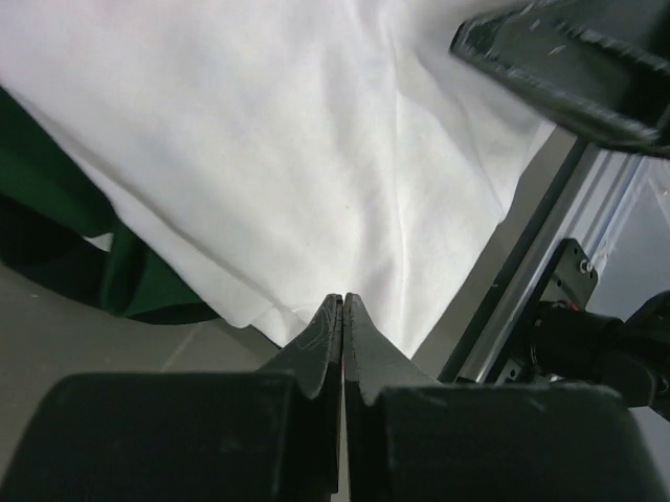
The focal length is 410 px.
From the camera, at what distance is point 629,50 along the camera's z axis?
14.3cm

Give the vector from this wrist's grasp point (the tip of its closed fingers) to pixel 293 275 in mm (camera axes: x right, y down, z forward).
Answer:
(-23, -8, 45)

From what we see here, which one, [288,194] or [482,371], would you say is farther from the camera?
[482,371]

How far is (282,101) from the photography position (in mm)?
176

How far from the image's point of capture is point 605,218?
0.45 m

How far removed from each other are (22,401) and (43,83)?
14.4cm

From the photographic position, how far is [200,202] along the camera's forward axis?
6.64 inches

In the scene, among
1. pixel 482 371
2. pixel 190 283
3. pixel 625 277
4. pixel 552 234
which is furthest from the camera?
pixel 625 277

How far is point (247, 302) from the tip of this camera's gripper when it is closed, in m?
0.06

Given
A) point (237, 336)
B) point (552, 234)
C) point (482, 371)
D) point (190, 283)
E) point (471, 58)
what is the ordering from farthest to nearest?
point (552, 234)
point (482, 371)
point (237, 336)
point (190, 283)
point (471, 58)

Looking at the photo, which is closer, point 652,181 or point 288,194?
point 288,194

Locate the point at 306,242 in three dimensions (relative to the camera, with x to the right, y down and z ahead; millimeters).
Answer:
(-16, -5, 194)

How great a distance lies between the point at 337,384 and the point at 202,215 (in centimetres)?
11.4

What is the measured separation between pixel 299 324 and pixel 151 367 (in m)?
0.09

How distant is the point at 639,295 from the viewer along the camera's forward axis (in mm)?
500

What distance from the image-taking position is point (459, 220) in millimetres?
227

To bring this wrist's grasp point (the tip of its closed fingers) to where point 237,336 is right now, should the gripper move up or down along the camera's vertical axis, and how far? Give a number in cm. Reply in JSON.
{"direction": "down", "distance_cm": 3.0}

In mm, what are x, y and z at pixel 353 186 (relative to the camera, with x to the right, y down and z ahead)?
(6, -31, 198)

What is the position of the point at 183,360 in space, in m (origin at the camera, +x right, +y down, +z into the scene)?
(-0.086, 0.060, 0.225)

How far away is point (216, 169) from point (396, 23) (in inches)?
4.29

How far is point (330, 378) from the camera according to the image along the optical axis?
2.99 inches

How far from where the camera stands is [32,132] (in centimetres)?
14.8

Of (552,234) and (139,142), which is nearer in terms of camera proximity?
(139,142)

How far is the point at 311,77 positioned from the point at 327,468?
16.0cm

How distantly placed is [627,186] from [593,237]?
0.297ft

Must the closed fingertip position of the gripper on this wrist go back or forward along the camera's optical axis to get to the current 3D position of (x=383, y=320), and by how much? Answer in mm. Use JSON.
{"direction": "forward", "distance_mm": 64}

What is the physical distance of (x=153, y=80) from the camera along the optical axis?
15.4 cm
